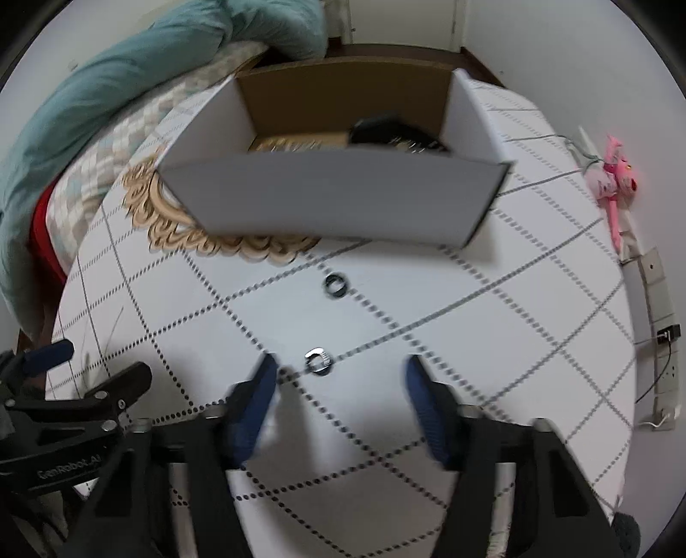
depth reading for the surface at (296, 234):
163 millimetres.
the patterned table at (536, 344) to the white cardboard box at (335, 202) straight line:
143 millimetres.
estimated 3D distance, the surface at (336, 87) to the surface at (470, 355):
210 millimetres.
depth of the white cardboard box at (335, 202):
129 millimetres.
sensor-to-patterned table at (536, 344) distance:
126 millimetres.
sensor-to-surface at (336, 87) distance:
162 millimetres.
